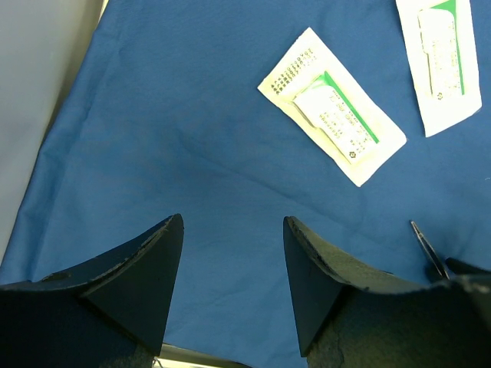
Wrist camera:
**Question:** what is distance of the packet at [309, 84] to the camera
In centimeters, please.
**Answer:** approximately 24.2 cm

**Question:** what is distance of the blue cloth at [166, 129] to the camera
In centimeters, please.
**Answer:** approximately 23.9 cm

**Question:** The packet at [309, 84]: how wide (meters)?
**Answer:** approximately 0.057 m

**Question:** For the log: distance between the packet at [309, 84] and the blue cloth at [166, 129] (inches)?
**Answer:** approximately 4.7 in

